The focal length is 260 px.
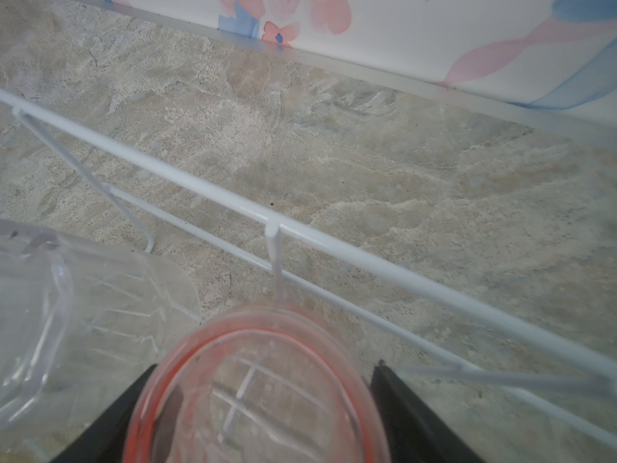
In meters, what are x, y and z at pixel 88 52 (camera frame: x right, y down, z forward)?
(-0.235, -0.181, 0.245)

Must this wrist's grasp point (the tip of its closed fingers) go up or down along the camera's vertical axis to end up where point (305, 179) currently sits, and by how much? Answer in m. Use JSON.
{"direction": "up", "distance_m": 0.089}

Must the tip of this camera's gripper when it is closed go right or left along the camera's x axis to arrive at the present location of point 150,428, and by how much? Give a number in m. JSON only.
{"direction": "left", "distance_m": 0.023}

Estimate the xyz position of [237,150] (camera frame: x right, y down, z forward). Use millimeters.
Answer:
(-61, -64, 213)

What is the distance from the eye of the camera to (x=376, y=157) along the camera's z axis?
0.213 meters

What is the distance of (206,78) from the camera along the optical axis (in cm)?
23.5

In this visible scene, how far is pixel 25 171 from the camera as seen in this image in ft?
0.665

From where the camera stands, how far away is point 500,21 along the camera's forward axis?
0.674ft

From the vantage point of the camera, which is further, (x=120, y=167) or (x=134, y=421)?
(x=120, y=167)

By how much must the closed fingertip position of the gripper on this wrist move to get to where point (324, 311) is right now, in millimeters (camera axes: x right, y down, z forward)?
(25, 0, 86)

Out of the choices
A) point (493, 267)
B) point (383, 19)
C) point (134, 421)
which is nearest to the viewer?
point (134, 421)

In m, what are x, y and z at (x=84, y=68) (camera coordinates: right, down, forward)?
(-0.235, -0.161, 0.239)

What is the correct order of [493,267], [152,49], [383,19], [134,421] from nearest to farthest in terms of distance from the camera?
[134,421] → [493,267] → [383,19] → [152,49]

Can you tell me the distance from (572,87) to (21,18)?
1.826ft

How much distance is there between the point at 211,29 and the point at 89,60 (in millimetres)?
133

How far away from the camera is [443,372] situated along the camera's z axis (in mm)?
171

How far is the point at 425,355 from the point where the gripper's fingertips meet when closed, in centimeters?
12.0

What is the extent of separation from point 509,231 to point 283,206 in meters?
0.155

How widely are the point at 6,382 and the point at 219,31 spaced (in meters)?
0.320

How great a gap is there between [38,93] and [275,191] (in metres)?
0.276

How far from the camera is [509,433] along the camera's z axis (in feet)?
0.538

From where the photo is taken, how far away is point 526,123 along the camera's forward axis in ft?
0.749

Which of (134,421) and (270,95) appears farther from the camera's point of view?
(270,95)

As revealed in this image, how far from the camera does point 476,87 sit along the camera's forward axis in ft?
0.813

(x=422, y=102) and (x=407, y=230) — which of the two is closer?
(x=407, y=230)

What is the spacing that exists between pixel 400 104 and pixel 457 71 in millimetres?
59

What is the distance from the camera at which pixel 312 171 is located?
20.8cm
